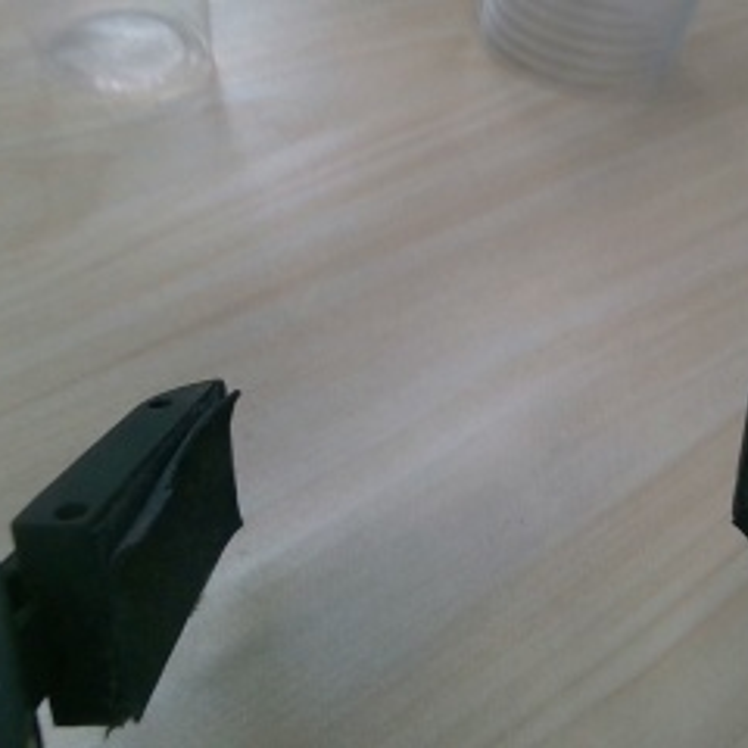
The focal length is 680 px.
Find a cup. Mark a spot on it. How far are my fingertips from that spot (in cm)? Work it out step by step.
Where the fingertips would meet: pixel (478, 419), depth: about 11.4 cm
Cup: pixel (593, 42), depth: about 20.5 cm
Ahead = object depth - fingertip depth = 20.5 - 11.4 = 9.1 cm
Right of the fingertips: about 4.3 cm
Down from the fingertips: about -10.9 cm
Straight-line distance = sqrt(ahead^2 + right^2 + down^2) = sqrt(9.1^2 + 4.3^2 + (-10.9)^2) = 14.8 cm
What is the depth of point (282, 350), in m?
0.154
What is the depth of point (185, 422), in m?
0.083
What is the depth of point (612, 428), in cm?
15.4
